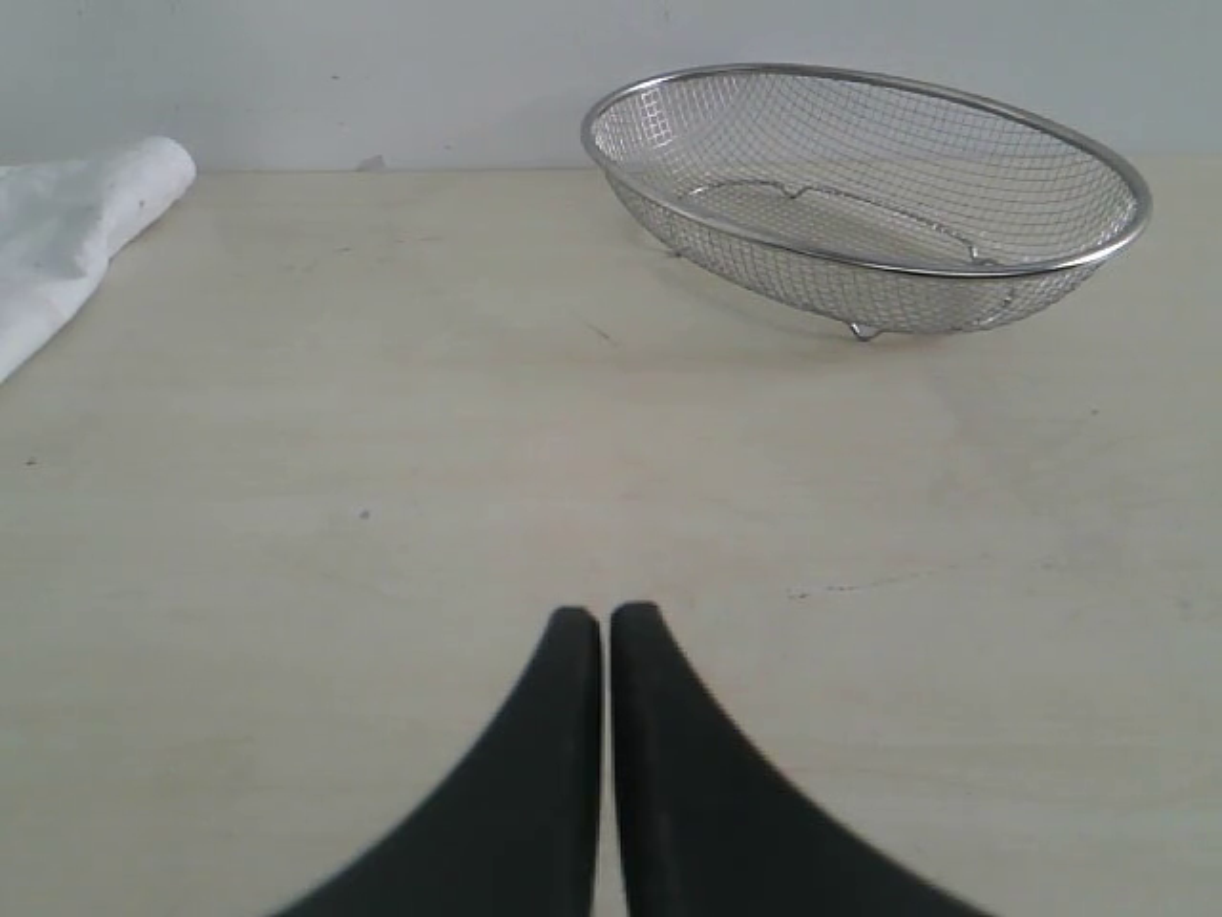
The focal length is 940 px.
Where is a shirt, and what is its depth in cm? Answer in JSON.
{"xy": [79, 220], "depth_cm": 56.9}
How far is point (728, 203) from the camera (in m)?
0.621
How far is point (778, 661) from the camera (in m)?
0.323
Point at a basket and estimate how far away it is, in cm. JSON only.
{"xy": [869, 190], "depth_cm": 62.9}
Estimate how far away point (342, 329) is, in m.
0.511
